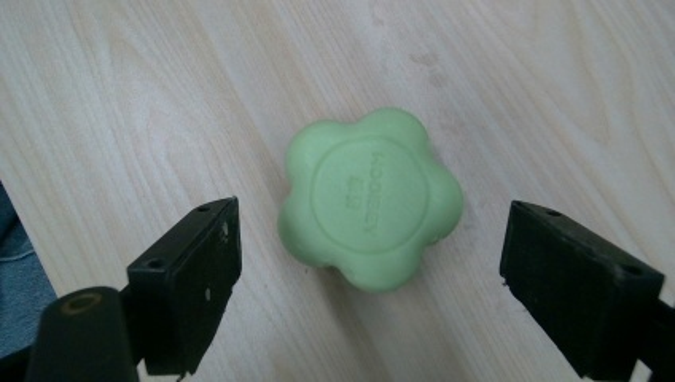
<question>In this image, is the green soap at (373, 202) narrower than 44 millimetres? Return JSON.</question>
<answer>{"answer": false}</answer>
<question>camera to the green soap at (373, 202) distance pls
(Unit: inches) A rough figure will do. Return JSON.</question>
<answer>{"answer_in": 4}</answer>
